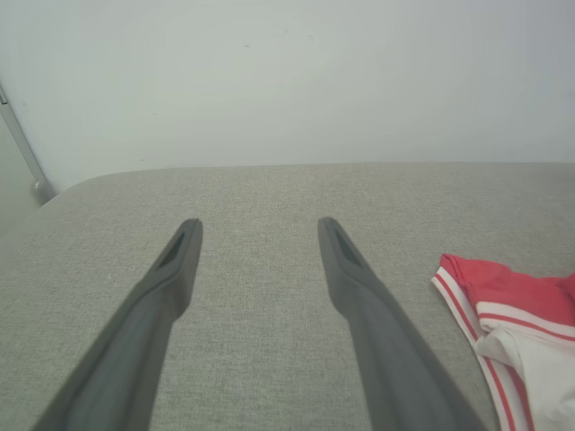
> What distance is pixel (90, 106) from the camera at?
Approx. 61.8 cm
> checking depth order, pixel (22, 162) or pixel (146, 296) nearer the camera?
Pixel (146, 296)
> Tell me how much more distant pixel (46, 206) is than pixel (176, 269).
Approx. 31.6 cm
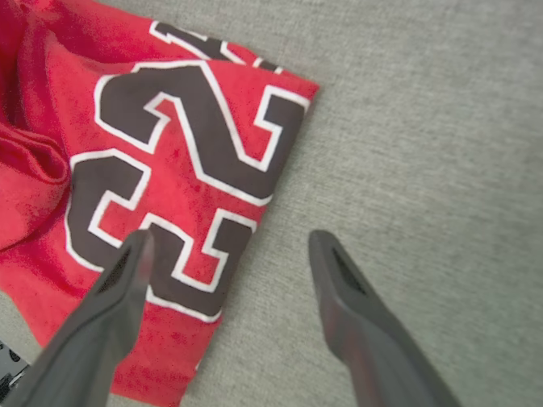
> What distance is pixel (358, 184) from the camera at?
Approx. 14.3 cm
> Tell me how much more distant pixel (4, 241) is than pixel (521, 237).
Approx. 2.4 cm
